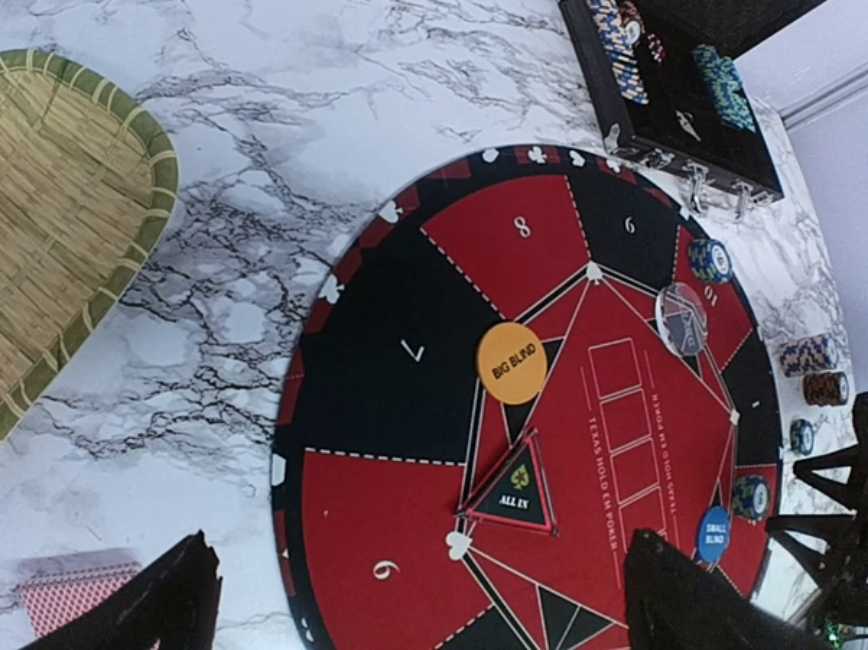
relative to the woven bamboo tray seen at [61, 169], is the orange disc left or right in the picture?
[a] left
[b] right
b

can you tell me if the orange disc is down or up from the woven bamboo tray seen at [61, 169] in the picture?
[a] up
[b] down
b

